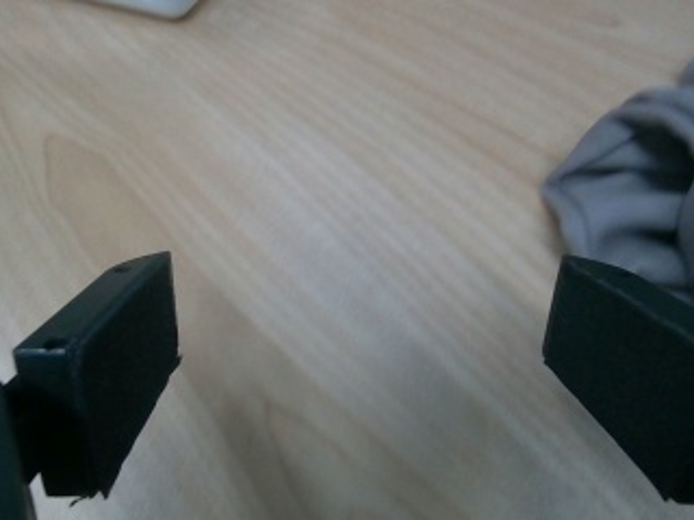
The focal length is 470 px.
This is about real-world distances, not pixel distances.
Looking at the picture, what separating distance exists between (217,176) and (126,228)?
0.113ft

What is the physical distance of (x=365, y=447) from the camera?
11.4cm

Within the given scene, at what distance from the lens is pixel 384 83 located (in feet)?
0.620

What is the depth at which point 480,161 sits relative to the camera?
6.62 inches

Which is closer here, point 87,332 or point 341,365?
point 87,332

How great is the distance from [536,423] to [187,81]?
0.562 feet

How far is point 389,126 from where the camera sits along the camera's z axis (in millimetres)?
176

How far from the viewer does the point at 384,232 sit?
15.0 cm

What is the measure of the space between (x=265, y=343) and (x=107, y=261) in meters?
0.056

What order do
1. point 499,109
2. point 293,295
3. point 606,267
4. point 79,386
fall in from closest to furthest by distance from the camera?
point 79,386 → point 606,267 → point 293,295 → point 499,109

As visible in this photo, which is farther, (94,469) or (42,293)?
(42,293)

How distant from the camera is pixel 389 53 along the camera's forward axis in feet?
0.657

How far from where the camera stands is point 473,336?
13.2 centimetres

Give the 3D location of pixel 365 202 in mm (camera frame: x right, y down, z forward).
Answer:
(6, -19, 156)

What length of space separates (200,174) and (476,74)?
0.118 m

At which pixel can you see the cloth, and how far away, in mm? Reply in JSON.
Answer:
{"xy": [690, 211], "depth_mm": 131}

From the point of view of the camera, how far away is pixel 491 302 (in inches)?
5.43

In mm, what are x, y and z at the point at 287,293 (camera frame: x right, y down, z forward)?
(-17, 10, 136)
